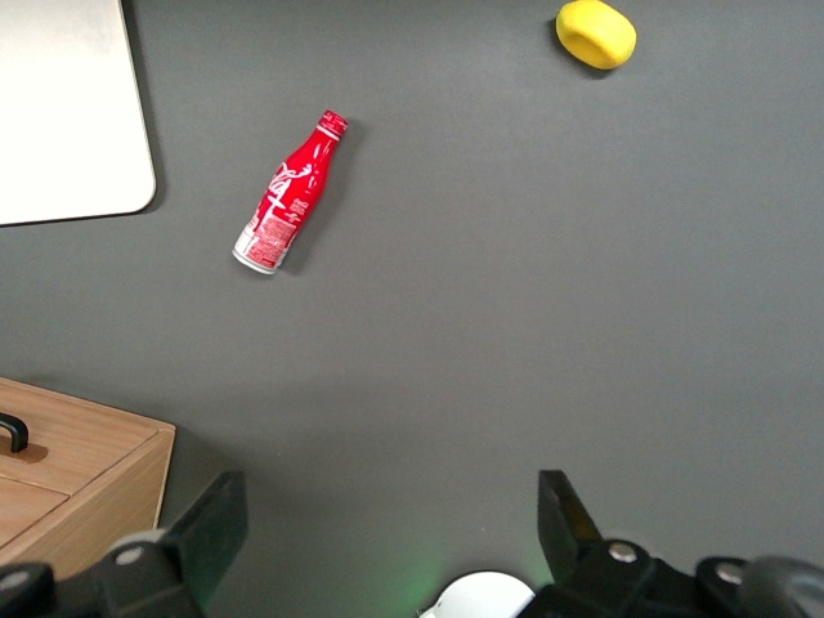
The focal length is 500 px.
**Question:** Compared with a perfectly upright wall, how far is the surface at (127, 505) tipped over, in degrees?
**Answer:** Around 1 deg

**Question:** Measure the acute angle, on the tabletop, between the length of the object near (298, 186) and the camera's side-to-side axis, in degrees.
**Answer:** Around 56 deg

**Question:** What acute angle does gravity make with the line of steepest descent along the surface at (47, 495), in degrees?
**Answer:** Around 4 deg

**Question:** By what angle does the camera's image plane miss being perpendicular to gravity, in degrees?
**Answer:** Around 10 deg

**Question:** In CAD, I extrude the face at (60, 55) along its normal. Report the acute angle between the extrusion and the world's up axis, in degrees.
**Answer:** Around 1 deg

